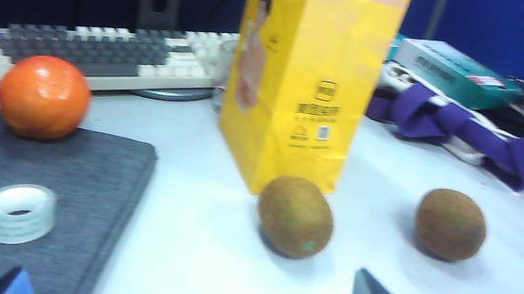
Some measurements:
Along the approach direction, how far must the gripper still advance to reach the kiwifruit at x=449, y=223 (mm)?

211

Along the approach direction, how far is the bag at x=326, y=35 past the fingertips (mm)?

285

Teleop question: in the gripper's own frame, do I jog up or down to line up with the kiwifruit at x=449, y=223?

down

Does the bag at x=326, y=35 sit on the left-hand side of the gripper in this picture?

no

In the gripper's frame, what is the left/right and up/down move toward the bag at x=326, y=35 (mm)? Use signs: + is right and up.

[+89, -48]

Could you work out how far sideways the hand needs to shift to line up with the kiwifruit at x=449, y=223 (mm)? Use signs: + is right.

+195

